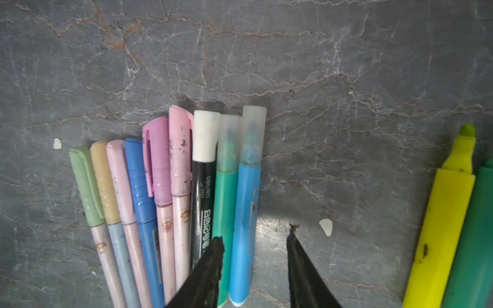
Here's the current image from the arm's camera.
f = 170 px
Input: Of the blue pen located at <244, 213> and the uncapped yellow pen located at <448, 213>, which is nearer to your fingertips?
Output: The blue pen.
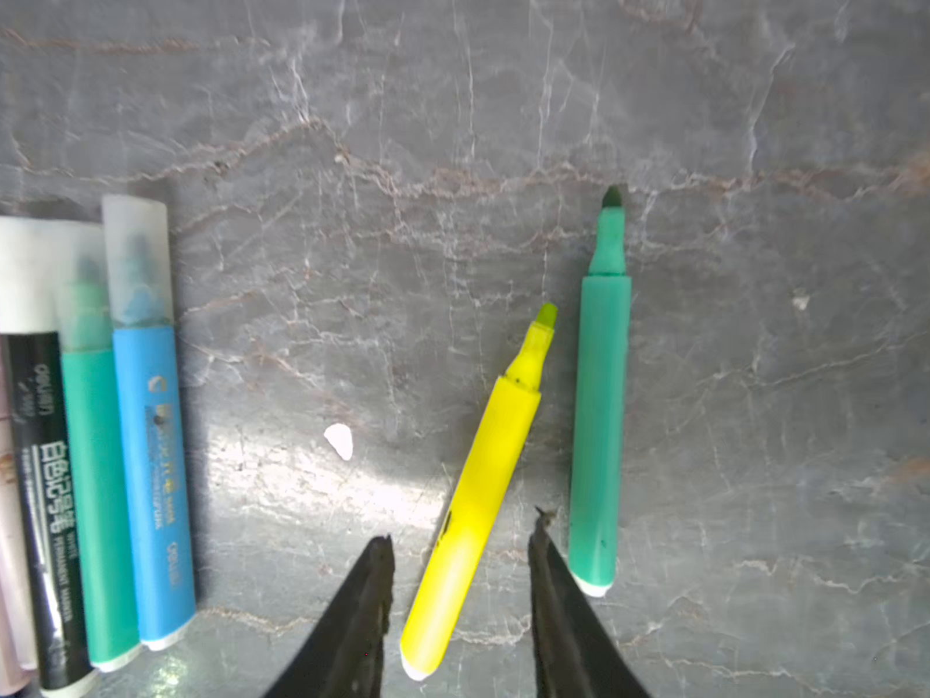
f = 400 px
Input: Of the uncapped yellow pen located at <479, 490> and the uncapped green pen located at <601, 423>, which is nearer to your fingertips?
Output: The uncapped yellow pen.
